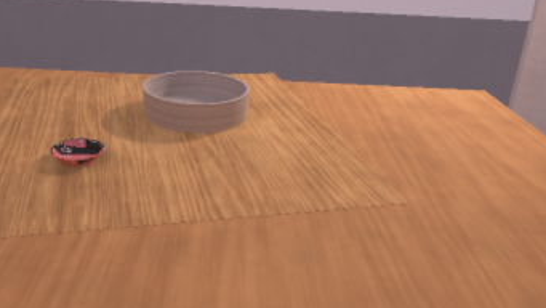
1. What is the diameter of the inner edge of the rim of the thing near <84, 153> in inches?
1.9
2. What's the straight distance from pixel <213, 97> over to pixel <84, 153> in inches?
8.8
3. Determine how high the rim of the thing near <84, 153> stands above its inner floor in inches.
0.3
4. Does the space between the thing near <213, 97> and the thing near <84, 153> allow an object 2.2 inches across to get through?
Yes.
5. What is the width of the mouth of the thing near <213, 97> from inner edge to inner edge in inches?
4.8
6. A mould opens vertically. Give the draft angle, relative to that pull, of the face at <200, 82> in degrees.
2
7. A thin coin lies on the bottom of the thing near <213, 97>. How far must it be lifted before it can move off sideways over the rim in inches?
1.2
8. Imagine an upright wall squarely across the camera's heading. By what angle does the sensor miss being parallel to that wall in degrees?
25
